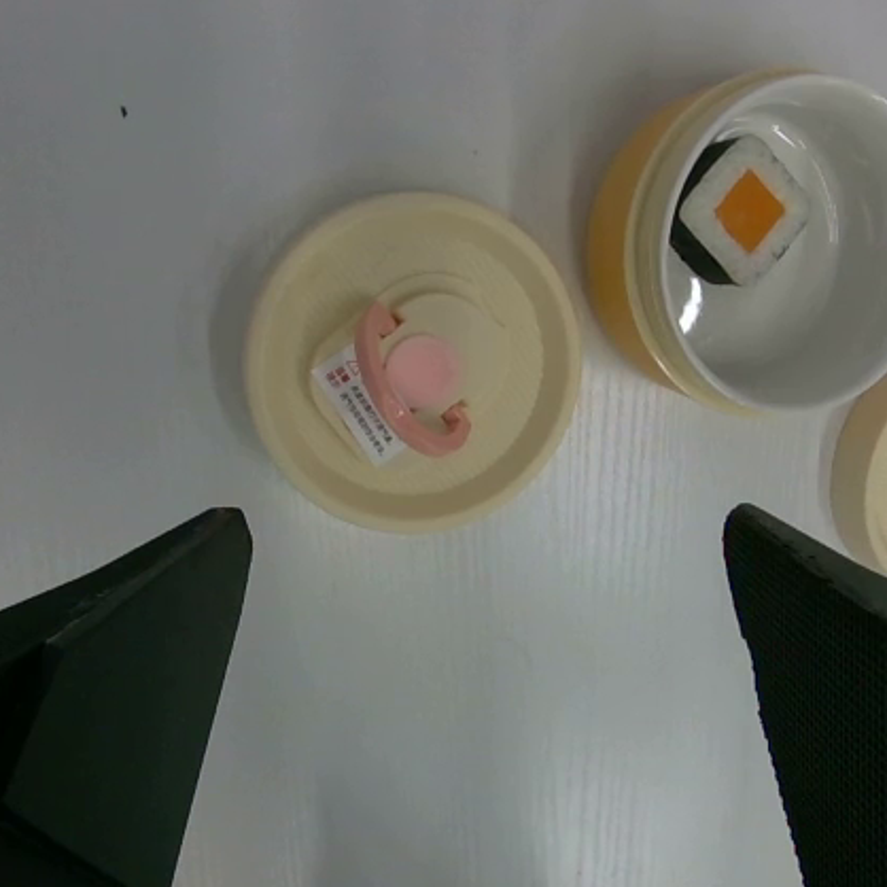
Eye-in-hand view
Prompt: Relative to the camera, what is the 3D location of the sushi roll? Give three values in cm along the axes x right, y down, z forward.
Response: [9.1, -7.2, 27.8]

Prompt: Determine where the pink handle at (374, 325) lies with respect to the gripper's fingertips, reporting x, y, z in cm with camera axes x right, y down, z forward.
Response: [-3.2, -4.9, 11.2]

